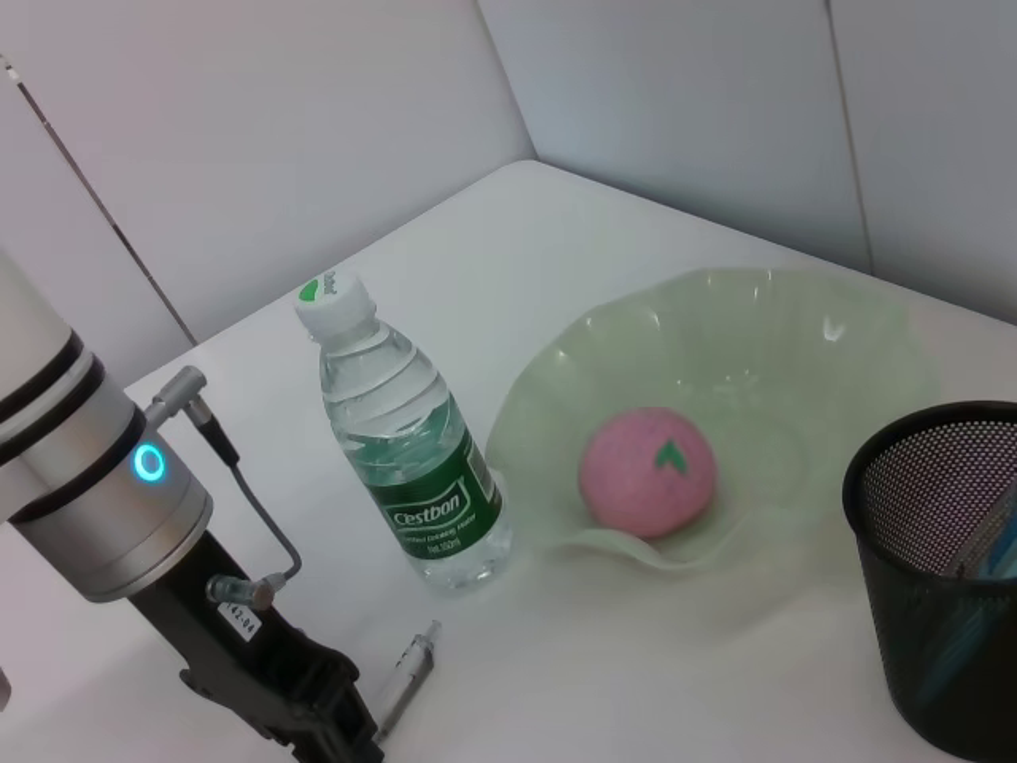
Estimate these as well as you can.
Input: How wide does the hand have to open to take the bottle? Tell me briefly.
Output: 5.8 centimeters or so.
Input: Out of the bottle and the plate, which one is the farther away? Answer in a sentence.
Output: I think the plate.
